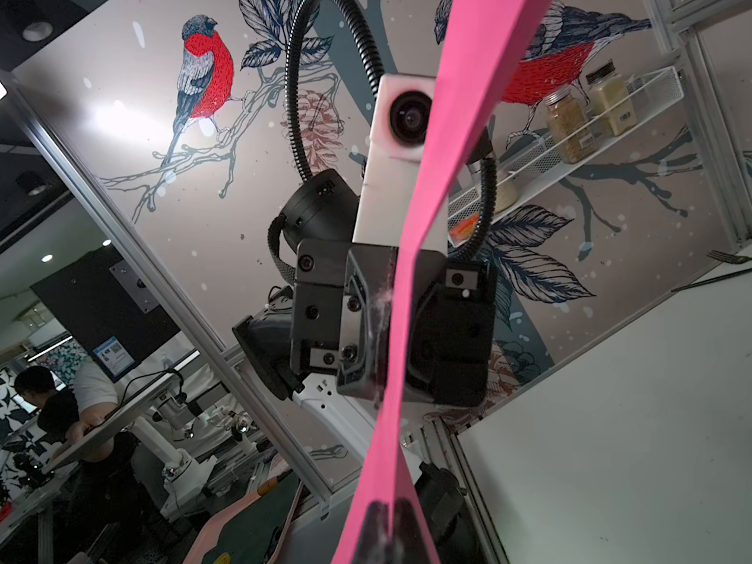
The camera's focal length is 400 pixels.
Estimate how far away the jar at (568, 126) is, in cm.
61.6
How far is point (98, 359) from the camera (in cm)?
78.9
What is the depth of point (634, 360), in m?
0.691
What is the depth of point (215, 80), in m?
0.682
